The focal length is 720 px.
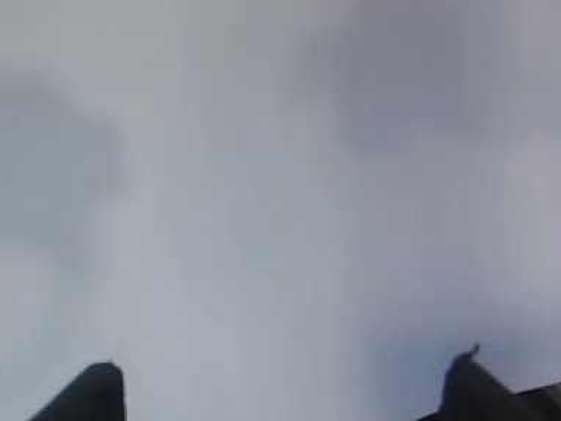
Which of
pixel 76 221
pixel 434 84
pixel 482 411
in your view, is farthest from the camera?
pixel 434 84

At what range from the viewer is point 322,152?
28.6 cm

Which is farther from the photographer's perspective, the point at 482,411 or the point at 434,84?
the point at 434,84

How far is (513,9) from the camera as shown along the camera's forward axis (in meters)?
0.30

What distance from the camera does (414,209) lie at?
294 mm

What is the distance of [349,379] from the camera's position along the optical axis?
0.29 metres

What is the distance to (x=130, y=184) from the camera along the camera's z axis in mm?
272

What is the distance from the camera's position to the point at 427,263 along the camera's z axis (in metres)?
0.30

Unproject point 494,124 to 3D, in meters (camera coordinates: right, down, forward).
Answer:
(0.089, -0.035, 0.300)

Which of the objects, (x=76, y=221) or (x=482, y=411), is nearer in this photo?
(x=482, y=411)

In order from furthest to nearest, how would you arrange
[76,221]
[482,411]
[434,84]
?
[434,84]
[76,221]
[482,411]

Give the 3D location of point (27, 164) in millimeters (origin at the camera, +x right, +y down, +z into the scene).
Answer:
(-93, -17, 264)

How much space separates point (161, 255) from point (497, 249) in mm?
139

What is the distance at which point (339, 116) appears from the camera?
0.29m

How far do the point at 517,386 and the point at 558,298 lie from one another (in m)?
0.04

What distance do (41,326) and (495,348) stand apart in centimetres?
18.4

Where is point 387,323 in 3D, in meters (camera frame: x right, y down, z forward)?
(0.044, 0.046, 0.294)

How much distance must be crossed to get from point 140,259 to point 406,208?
0.11 m

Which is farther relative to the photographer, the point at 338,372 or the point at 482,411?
the point at 338,372

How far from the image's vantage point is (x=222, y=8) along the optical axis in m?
0.28

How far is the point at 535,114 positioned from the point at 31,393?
0.753ft

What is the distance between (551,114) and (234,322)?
0.519 ft

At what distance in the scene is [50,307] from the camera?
267 mm
